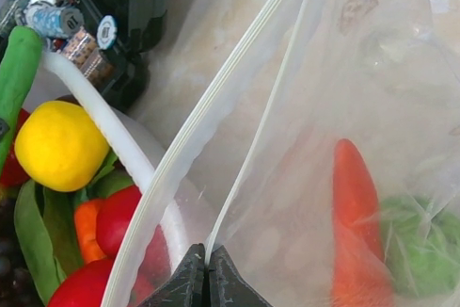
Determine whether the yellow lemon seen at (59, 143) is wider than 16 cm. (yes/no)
No.
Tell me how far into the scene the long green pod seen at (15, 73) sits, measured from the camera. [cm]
About 35.1 cm.
